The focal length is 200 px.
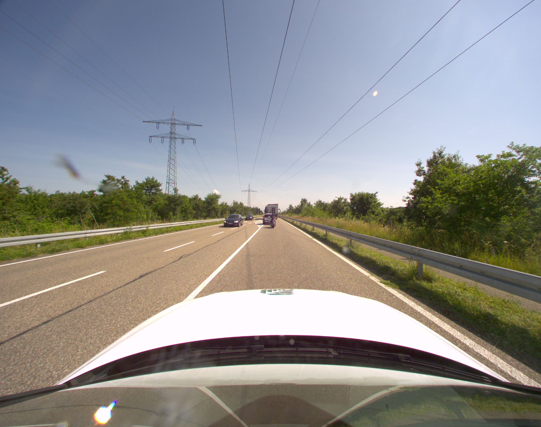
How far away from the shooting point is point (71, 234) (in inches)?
373

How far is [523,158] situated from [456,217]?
14.3 ft

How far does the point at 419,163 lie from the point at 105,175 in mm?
31500

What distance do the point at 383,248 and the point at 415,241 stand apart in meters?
4.88

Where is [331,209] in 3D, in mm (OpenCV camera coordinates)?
(15131, -716, 53802)

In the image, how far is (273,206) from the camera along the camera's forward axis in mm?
52601

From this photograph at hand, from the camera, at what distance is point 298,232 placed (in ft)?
50.1

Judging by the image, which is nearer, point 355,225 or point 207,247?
point 207,247

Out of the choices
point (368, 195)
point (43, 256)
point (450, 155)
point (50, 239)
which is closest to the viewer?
point (43, 256)

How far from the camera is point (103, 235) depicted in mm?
11011

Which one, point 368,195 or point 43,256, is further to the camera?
point 368,195

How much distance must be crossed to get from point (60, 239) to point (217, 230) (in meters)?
10.8

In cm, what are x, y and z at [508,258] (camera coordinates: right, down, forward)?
(676, 132, 584)

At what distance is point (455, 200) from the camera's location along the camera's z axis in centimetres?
895

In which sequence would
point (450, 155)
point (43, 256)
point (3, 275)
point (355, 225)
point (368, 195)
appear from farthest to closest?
point (368, 195)
point (450, 155)
point (355, 225)
point (43, 256)
point (3, 275)

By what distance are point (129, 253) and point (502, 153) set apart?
16593mm

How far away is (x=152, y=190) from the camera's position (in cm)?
5610

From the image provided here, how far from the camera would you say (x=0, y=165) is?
14.9m

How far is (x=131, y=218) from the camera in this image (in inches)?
841

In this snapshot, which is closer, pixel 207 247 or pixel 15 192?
pixel 207 247

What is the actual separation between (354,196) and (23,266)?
129 feet

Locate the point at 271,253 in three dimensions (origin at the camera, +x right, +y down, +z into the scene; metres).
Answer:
(-0.11, 1.52, 7.55)

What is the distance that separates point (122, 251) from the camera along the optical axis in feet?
27.6
